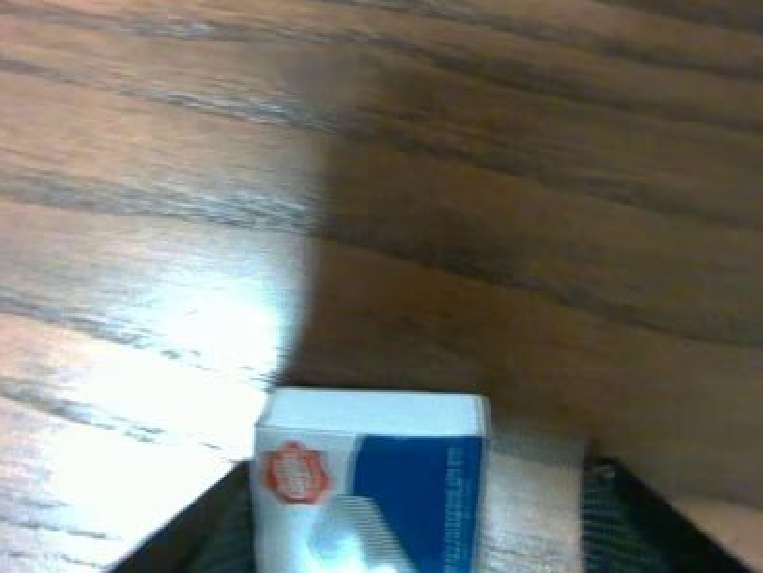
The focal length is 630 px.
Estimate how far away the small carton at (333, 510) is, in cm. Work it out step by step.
Physical size ≈ 2.9 cm
Endpoints: (256, 508), (477, 514)
Size in the image = sqrt((477 - 256)^2 + (514 - 508)^2) = 221 px
Distance = focal length * physical size / size in the image = 630 * 2.9 / 221 = 8.3 cm
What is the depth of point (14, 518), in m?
0.103
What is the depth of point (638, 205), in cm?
8.7
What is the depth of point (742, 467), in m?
0.095
